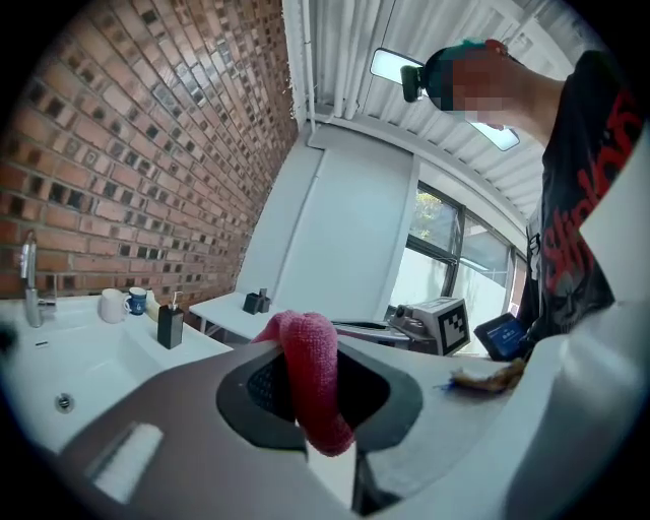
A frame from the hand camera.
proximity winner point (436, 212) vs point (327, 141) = Point (327, 141)
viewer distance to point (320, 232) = 1.36 m
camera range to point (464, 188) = 1.44 m
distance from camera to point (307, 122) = 1.43 m
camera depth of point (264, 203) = 1.36 m
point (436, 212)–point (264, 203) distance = 2.09 m
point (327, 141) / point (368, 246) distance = 1.21 m
